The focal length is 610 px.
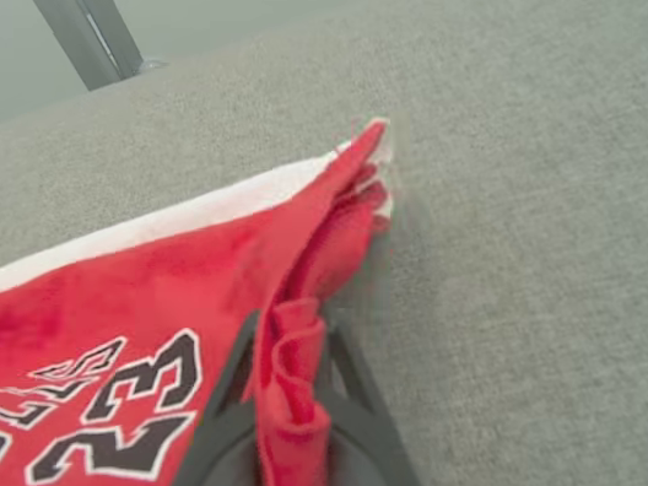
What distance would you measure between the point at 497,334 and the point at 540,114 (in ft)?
0.30

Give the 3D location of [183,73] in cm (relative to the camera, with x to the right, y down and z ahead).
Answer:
(-7.6, -9.1, 32.6)

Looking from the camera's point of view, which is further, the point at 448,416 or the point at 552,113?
the point at 552,113

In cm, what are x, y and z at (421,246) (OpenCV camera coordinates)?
(2.7, 0.1, 17.6)

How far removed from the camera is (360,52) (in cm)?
27.6

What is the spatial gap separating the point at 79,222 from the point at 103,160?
0.05 meters

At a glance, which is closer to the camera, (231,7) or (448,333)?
(448,333)

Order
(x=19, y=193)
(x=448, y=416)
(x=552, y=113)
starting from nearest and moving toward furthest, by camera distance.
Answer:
(x=448, y=416), (x=552, y=113), (x=19, y=193)

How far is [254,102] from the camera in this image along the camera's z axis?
0.868 feet

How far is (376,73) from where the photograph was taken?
25.6 cm

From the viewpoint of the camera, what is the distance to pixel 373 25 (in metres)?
0.29

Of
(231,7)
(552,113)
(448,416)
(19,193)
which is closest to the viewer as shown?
(448,416)

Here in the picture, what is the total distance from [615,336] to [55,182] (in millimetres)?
221

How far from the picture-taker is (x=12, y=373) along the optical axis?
0.481 ft

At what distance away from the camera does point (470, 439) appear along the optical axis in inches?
5.25

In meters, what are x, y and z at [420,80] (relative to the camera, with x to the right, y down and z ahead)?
(0.037, -0.063, 0.242)

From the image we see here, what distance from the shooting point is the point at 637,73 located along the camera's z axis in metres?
0.21

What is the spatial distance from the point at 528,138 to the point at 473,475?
0.373 ft

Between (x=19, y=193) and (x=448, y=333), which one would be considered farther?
(x=19, y=193)

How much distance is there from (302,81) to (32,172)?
5.16 inches

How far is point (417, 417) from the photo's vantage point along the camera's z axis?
0.458 ft

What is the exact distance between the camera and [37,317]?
0.508 ft

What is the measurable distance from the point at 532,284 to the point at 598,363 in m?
0.03
